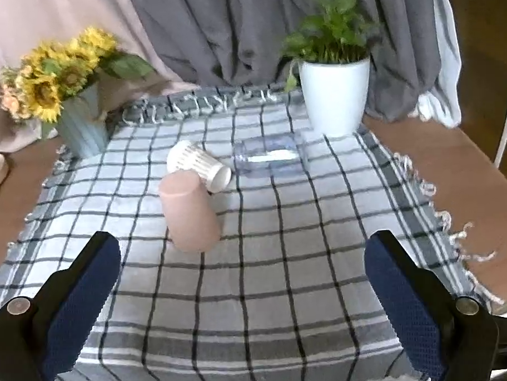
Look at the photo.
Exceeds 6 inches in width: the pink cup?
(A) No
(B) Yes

A

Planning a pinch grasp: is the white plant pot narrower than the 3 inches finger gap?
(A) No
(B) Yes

A

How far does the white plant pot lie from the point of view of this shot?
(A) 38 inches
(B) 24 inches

B

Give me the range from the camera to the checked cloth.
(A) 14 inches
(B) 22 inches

A

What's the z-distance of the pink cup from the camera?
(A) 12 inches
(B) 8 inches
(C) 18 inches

C

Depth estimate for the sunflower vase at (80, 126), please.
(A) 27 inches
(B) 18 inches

A

